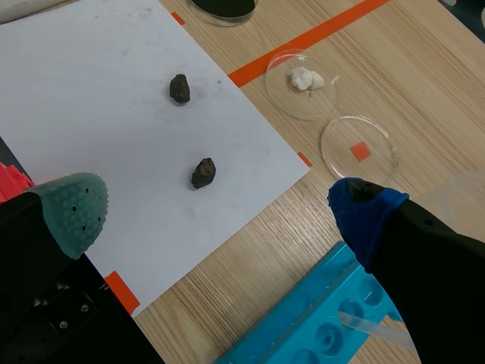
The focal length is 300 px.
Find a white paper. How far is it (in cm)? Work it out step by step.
Position in the image: (89, 66)
Opposite edges: (61, 176), (207, 55)
Size in pixels = √((207 - 61)² + (176 - 55)²) = 190 px
True size ≈ 19.4 cm
Depth = focal length × true size / size in pixels = 300 × 19.4 / 190 = 30.6 cm
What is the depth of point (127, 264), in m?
0.242
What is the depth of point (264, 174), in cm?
29.8
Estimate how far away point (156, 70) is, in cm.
31.0
